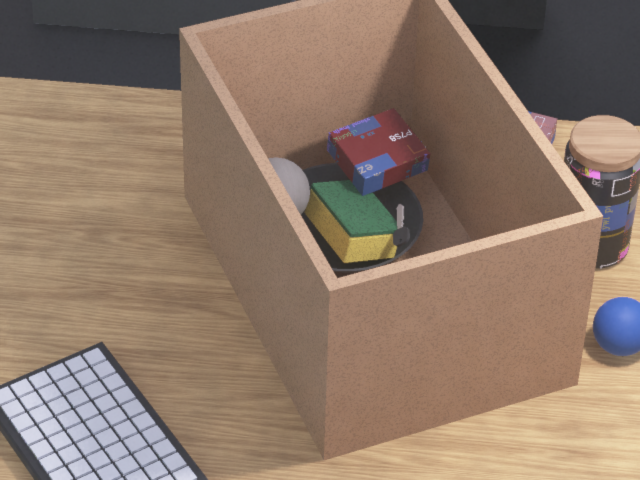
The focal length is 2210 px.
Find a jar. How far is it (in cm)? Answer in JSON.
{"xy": [608, 178], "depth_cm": 211.4}
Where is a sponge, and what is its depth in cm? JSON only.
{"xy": [351, 221], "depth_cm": 214.6}
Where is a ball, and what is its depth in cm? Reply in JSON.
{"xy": [618, 326], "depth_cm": 208.1}
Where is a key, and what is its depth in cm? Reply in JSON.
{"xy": [401, 231], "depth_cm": 214.5}
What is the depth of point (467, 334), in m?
1.976
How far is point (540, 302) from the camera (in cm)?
198.6
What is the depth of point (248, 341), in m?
2.123
